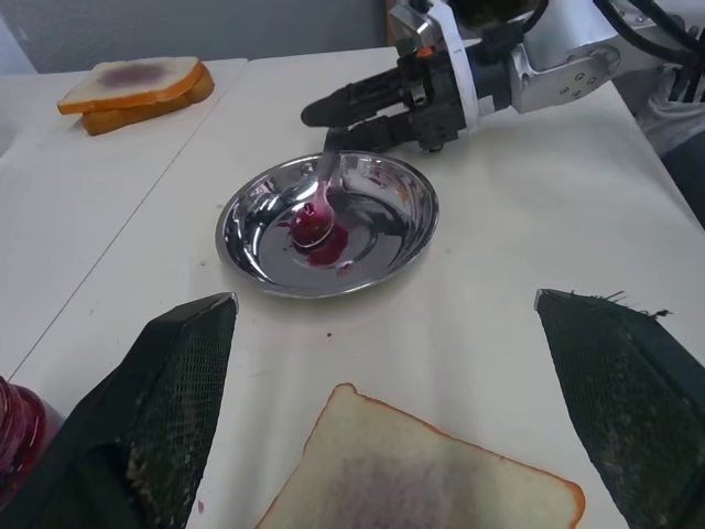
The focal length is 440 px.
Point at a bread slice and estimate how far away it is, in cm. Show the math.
Position in the image: (145, 82)
Edges: (70, 90), (199, 75)
Size in the image = sqrt((199 - 70)^2 + (90 - 75)^2) = 130 px
Actual size ≈ 13.9 cm
Depth = focal length * actual size / size in the image = 440 * 13.9 / 130 = 47.0 cm
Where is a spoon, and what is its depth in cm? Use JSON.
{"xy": [312, 223], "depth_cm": 28.2}
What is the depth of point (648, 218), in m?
0.271
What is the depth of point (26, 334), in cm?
26.7
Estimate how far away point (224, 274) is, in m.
0.280
